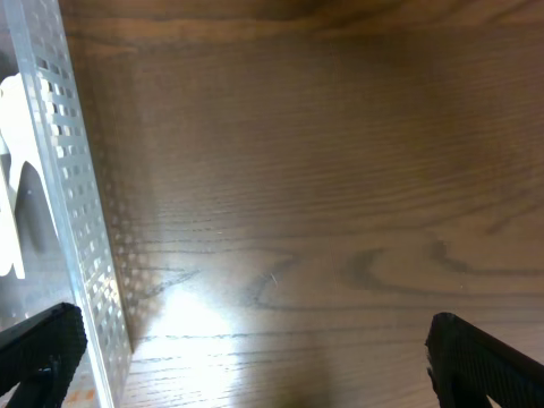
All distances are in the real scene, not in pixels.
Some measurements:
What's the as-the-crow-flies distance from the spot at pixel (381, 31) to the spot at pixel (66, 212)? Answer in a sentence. I get 26.6 cm.
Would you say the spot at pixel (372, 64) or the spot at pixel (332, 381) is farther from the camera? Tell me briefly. Probably the spot at pixel (332, 381).
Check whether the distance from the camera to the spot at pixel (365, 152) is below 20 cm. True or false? false
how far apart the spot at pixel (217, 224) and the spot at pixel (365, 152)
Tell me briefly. Roughly 13.8 cm.
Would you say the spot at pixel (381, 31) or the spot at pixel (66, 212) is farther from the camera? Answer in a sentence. The spot at pixel (381, 31) lies farther out.
